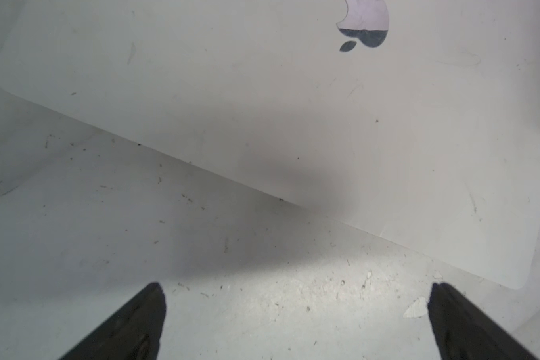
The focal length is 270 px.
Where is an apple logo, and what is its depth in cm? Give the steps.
Location: (364, 24)
Edge pixels: (347, 9), (388, 29)
Apparent size = √((388 − 347)² + (29 − 9)²) = 46 px
Real size ≈ 2.6 cm
Depth = focal length × real size / apparent size = 270 × 2.6 / 46 = 15.3 cm
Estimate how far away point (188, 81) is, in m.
0.136
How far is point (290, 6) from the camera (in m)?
0.144
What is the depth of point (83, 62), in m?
0.133
